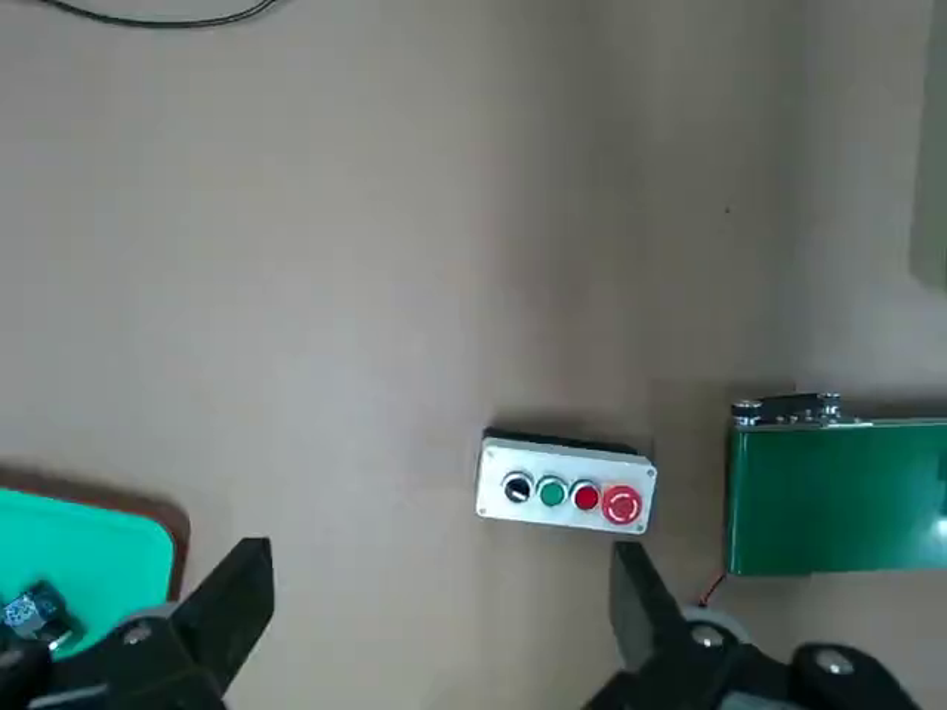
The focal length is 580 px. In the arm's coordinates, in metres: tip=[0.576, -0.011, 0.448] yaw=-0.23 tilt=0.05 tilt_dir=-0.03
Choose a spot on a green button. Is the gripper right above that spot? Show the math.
Green button: pixel (551, 487)
Where the gripper would land: (454, 361)
Gap right in the picture ≈ 0.091 m
Gap up in the picture ≈ -0.113 m
Picture right, in the arm's axes = (cos(yaw), sin(yaw)) = (cos(-0.23), sin(-0.23)) = (0.974, -0.228)
Picture up, in the arm's axes = (-sin(yaw), cos(yaw)) = (0.228, 0.974)
Move = gap right × picture right + gap up × picture up = 0.091 × (0.974, -0.228) + (-0.113) × (0.228, 0.974) = (0.063, -0.131) m
New position = tip + move = (0.576, -0.011) + (0.063, -0.131) = (0.639, -0.142) m
Length of the move = √(0.063² + (-0.131)²) = 0.145 m
Lined up (within 0.02 m)? 0.145 ≥ 0.02, so no
